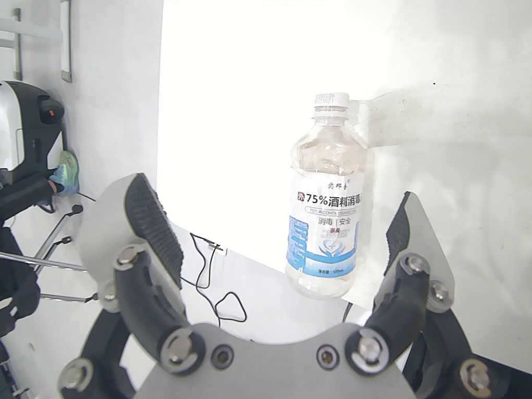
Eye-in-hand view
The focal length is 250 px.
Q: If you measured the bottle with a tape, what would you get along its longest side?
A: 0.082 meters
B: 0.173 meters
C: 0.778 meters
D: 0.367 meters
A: B
